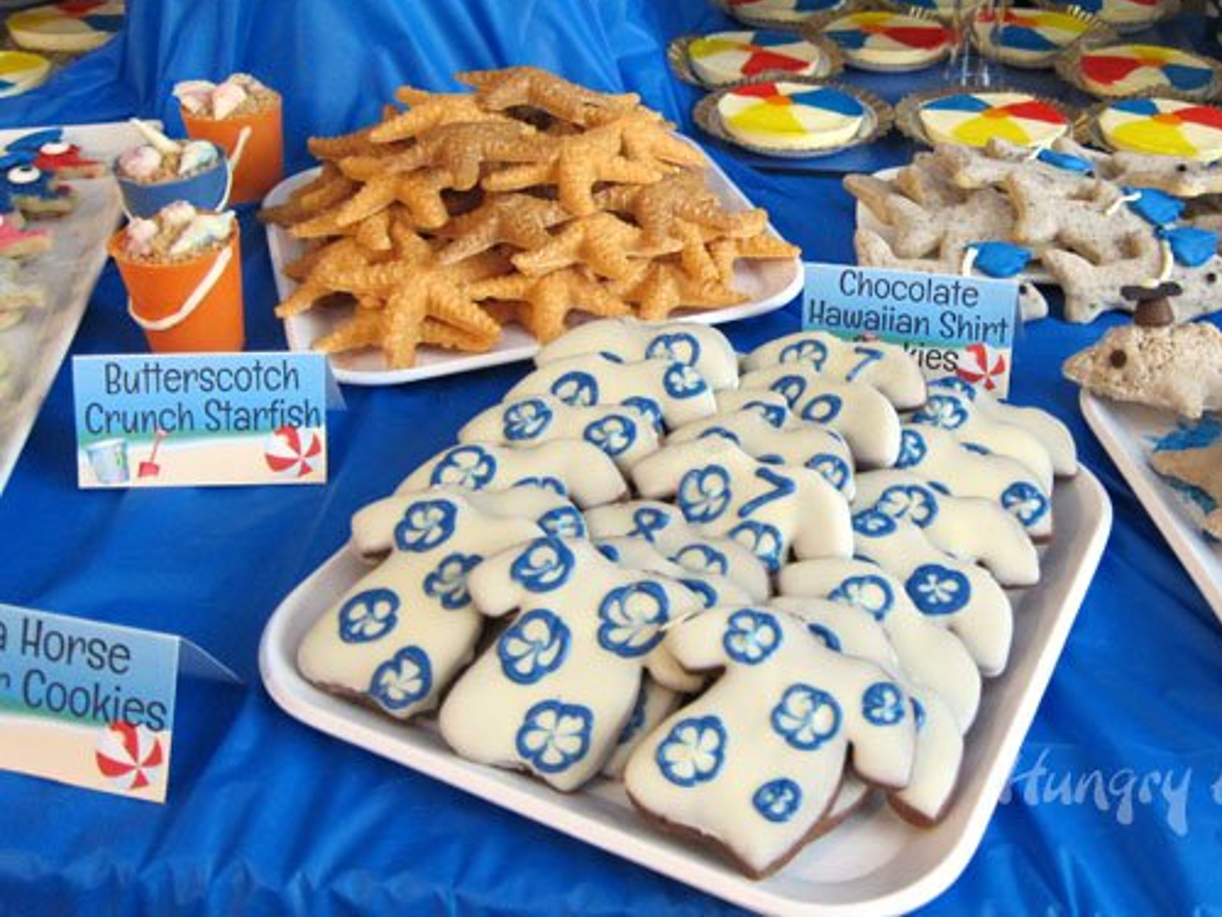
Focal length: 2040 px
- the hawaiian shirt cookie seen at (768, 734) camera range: 67.9 centimeters
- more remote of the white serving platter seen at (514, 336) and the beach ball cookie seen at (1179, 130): the beach ball cookie
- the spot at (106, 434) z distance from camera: 83.4 centimeters
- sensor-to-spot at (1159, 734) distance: 74.6 centimeters
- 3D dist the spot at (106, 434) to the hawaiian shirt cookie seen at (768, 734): 32.9 centimeters
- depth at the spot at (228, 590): 79.4 centimeters
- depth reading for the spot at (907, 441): 79.6 centimeters
